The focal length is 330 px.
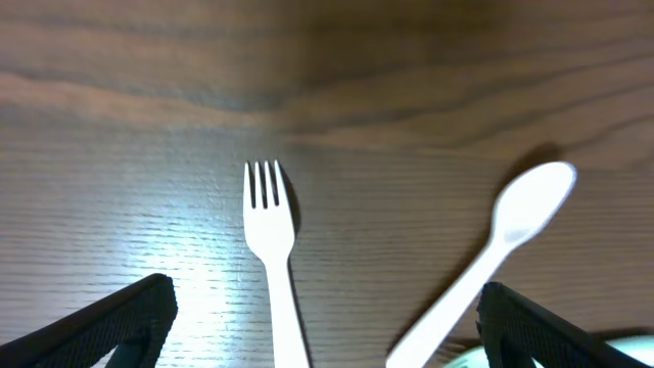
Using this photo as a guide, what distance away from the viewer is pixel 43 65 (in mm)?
159

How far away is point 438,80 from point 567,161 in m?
0.09

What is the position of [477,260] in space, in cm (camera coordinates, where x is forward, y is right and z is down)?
(19.8, 9.2, 4.7)

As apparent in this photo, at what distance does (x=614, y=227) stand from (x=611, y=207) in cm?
1.4

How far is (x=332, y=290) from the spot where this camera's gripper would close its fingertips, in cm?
10.6

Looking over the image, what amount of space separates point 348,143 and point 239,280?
3.91 inches

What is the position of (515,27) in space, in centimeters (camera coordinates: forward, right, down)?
(17.5, 10.2, -8.3)

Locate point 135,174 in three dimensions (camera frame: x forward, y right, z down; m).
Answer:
(0.173, -0.099, -0.004)

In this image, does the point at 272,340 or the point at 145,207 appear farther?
the point at 272,340

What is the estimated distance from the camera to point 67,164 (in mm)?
169

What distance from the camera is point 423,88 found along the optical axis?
17.7 centimetres

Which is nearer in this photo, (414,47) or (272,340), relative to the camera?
(414,47)

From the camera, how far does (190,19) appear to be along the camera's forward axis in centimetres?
16.0

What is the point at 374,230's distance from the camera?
19.1 centimetres

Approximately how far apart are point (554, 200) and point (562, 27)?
95mm

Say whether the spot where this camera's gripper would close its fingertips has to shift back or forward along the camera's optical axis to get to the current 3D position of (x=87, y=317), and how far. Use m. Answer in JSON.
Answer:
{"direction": "back", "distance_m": 0.025}

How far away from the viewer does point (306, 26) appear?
6.52 inches

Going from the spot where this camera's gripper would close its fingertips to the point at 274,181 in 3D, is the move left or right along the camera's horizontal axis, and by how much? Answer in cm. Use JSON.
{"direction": "left", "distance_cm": 2.6}

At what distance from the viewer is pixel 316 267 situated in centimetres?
19.2

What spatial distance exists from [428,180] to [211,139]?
0.397 ft

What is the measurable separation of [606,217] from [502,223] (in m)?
0.07

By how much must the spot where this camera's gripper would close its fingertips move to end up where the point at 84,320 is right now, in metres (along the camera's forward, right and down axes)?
(-0.027, -0.050, -0.006)

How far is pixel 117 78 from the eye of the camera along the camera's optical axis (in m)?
0.16

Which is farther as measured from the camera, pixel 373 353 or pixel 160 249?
pixel 373 353

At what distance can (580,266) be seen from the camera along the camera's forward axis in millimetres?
208
